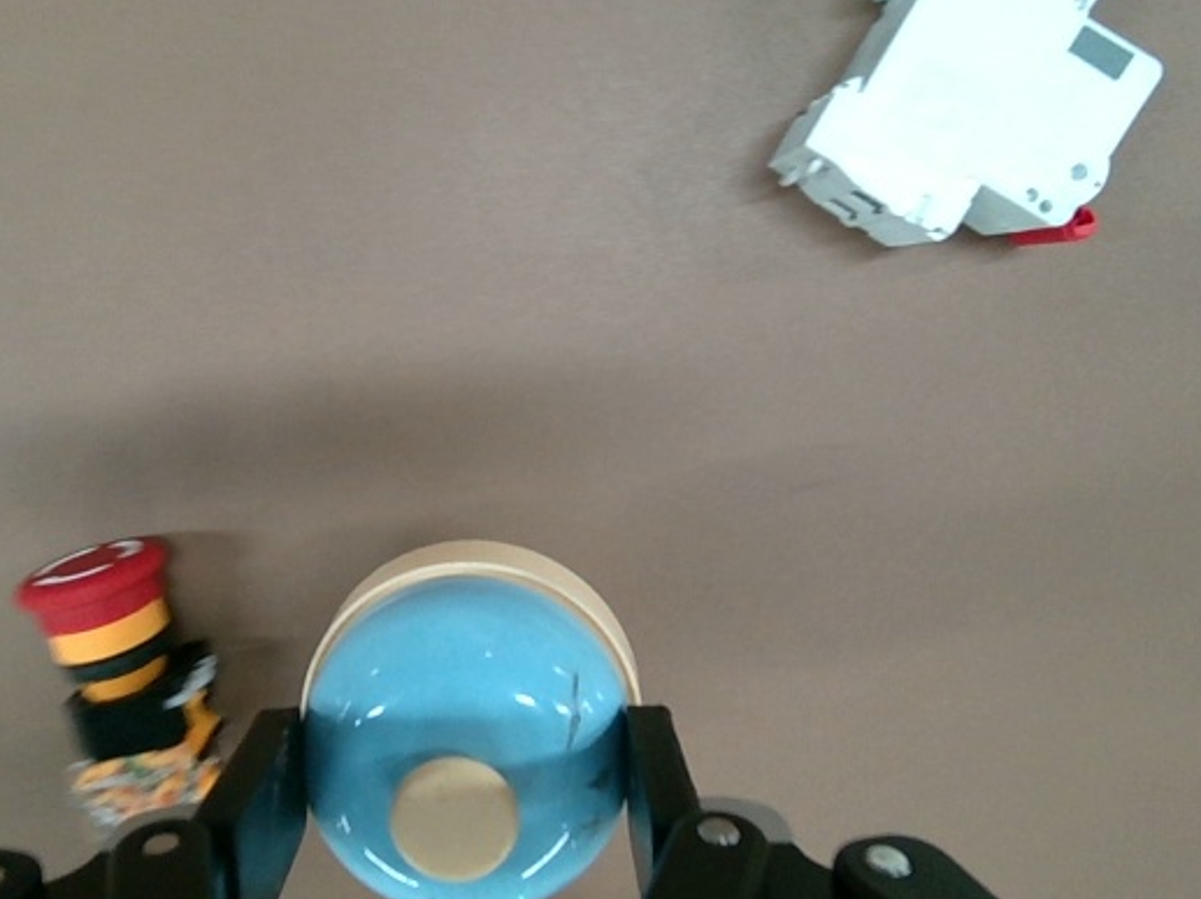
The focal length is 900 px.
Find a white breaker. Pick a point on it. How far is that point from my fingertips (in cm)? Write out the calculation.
Where the fingertips would meet: pixel (461, 749), depth ≈ 16.4 cm
White breaker: pixel (967, 70), depth ≈ 21.3 cm
Ahead = object depth − fingertip depth = 21.3 − 16.4 = 4.9 cm
Right of the fingertips ≈ 11.8 cm
Down from the fingertips ≈ -14.4 cm
Distance = √(ahead² + right² + down²) = √(4.9² + 11.8² + (-14.4)²) = 19.3 cm
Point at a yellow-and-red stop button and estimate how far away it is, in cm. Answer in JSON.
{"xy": [121, 663], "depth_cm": 24.0}
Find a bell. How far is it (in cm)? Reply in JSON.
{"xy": [461, 732], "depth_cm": 13.9}
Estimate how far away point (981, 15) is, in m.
0.21
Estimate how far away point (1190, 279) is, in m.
0.25
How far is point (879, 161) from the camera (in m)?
0.22
